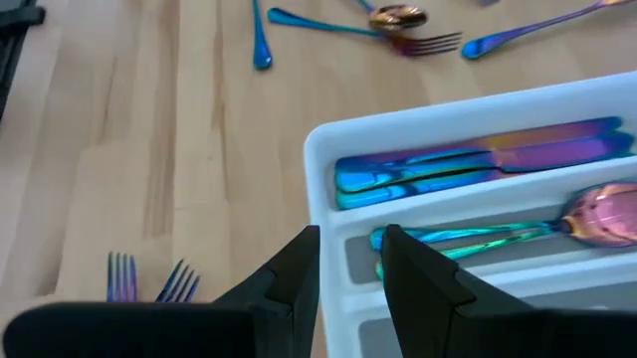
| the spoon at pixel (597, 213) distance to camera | 21.6 centimetres. |
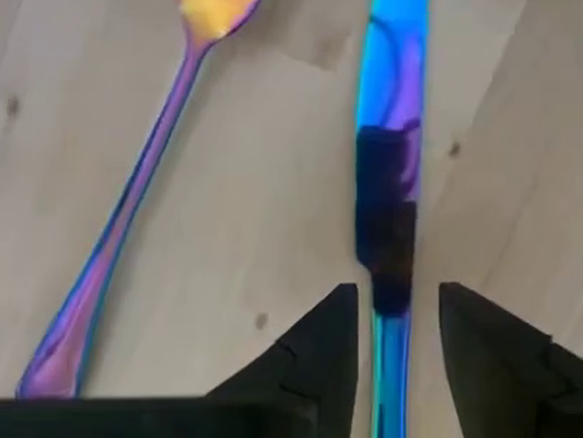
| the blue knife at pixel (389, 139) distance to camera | 15.1 centimetres. |
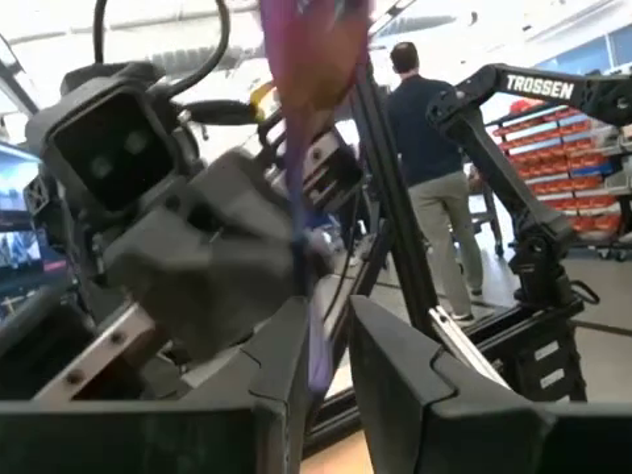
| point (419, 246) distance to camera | 56.1 centimetres. |
